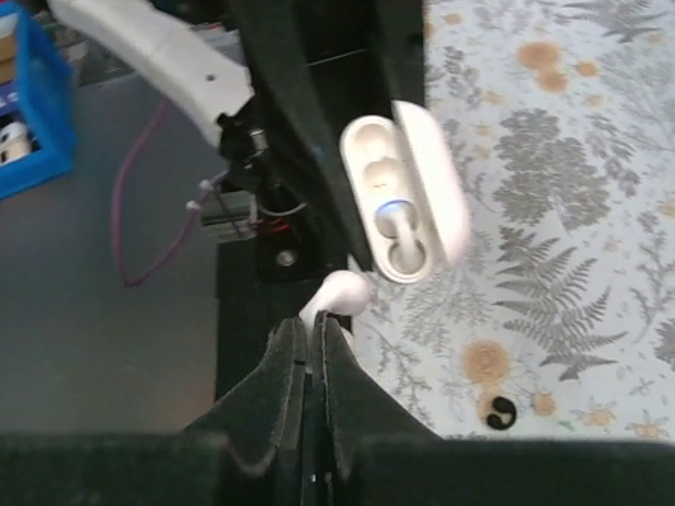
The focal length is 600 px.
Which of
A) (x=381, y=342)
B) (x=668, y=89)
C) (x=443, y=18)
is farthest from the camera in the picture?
(x=443, y=18)

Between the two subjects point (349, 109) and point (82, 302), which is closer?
point (349, 109)

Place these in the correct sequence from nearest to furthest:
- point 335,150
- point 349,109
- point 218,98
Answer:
point 335,150 → point 349,109 → point 218,98

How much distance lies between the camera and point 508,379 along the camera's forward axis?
0.506m

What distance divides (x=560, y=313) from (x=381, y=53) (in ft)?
1.201

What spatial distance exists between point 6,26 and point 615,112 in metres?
0.712

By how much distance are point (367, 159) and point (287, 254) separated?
1.235ft

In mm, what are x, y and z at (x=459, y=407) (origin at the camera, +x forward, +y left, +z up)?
(502, -103, -130)

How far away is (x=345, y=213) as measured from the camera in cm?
23.2

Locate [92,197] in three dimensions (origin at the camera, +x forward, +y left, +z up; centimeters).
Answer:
(70.1, 29.4, 6.7)

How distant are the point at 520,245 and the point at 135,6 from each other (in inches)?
15.91

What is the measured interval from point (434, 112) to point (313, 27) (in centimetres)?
44.0

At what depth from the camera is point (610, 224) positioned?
55.6 centimetres

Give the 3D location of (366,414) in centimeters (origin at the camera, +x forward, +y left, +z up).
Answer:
(8.6, -0.4, -2.3)

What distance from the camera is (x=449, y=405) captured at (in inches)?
19.86

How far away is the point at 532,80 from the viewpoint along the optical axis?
655 mm

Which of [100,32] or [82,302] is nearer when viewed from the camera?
[100,32]

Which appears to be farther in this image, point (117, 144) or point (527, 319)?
point (117, 144)

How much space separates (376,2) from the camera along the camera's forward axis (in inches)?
8.81

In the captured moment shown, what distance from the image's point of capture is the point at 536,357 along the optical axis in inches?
20.09

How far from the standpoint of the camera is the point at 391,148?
0.230 meters

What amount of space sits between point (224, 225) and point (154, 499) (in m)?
0.618

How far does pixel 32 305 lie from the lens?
2.110 feet
